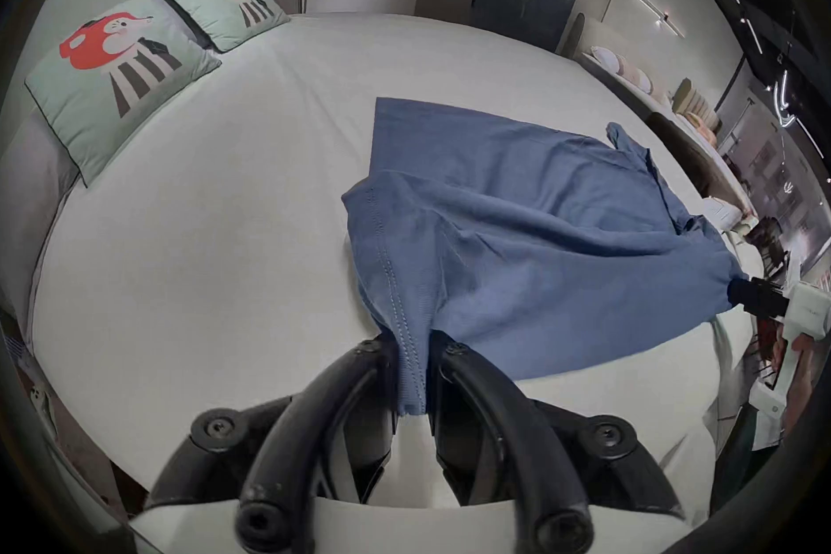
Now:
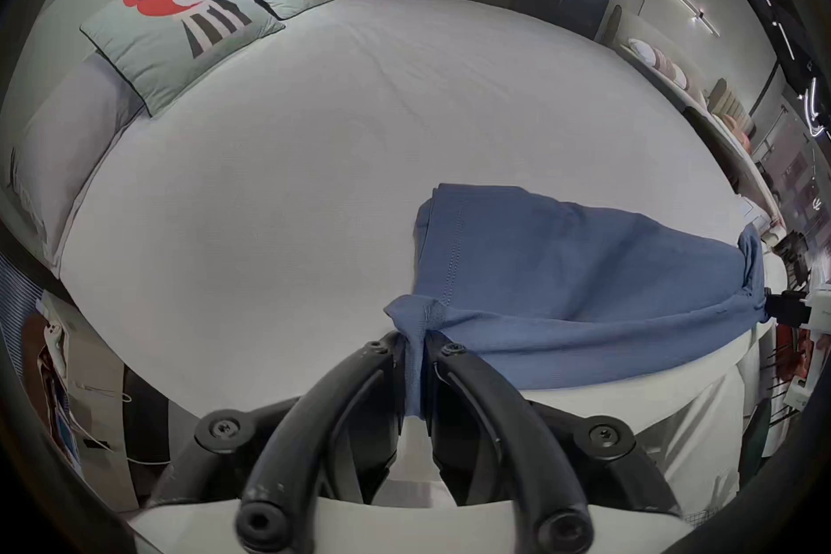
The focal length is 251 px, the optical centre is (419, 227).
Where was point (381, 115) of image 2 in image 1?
[283, 213]
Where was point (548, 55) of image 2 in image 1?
[502, 83]
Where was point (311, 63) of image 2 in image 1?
[228, 125]
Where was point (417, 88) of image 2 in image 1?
[331, 162]
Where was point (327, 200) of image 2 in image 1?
[227, 339]
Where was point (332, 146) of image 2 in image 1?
[229, 265]
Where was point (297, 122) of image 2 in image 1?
[200, 223]
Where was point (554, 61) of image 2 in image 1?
[509, 90]
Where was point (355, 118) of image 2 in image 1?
[255, 220]
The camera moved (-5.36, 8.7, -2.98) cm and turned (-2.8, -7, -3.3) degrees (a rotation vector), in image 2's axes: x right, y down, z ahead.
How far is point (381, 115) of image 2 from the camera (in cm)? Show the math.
Same point in image 1: (283, 213)
Lens distortion: too large to triangulate
Depth by eye ≈ 24.0 cm
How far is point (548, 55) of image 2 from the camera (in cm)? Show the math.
Same point in image 1: (502, 83)
Lens distortion: too large to triangulate
Depth by eye ≈ 44.8 cm
